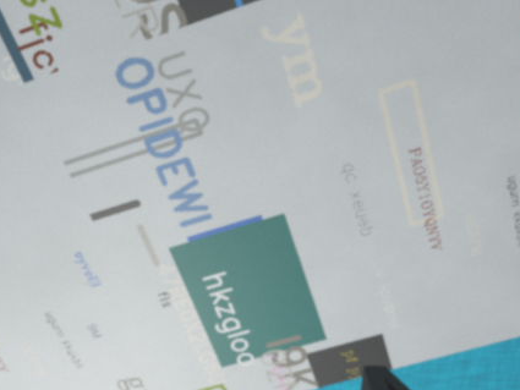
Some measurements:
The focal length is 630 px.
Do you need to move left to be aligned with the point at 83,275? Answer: Yes
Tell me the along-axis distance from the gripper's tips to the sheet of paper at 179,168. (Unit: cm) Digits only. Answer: 8.9
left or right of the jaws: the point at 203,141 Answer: right
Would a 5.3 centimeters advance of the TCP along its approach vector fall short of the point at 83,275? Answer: Yes
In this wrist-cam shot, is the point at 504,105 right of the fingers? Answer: Yes
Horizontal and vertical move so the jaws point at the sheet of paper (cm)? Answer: 0.2 to the right, then 2.2 up
